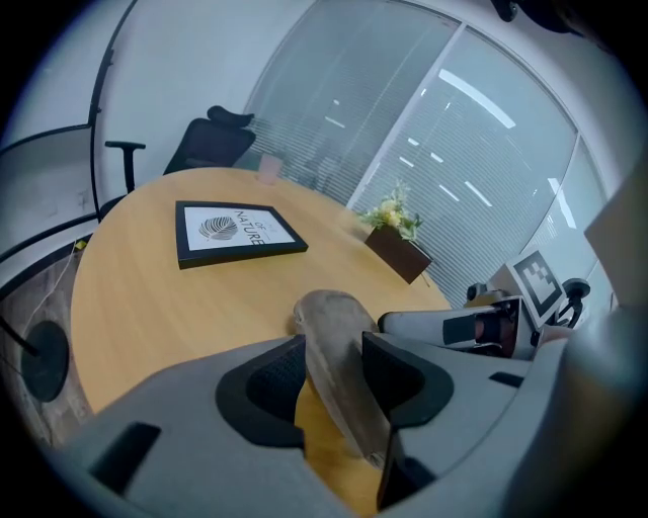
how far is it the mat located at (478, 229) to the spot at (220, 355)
Not in frame
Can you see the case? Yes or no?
Yes
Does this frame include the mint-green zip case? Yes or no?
No
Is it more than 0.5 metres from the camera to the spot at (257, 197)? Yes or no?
No
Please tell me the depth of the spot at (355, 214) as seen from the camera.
0.770 metres
